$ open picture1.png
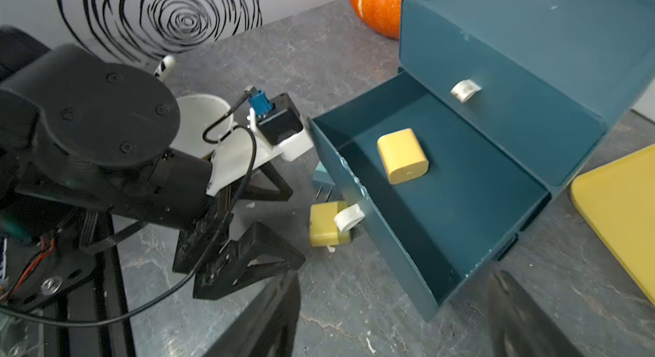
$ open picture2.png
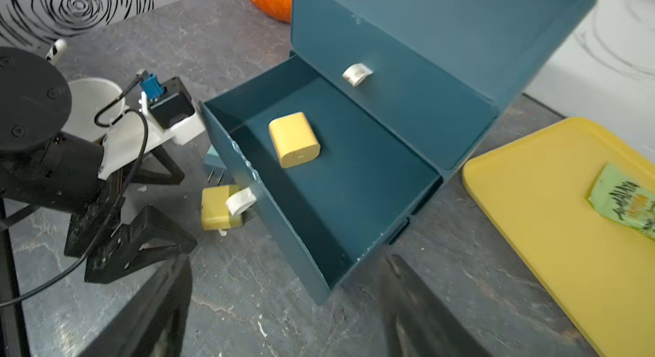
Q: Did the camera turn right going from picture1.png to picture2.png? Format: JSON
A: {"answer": "yes"}
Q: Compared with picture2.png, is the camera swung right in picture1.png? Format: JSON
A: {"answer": "no"}
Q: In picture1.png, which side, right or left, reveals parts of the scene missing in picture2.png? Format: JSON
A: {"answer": "left"}
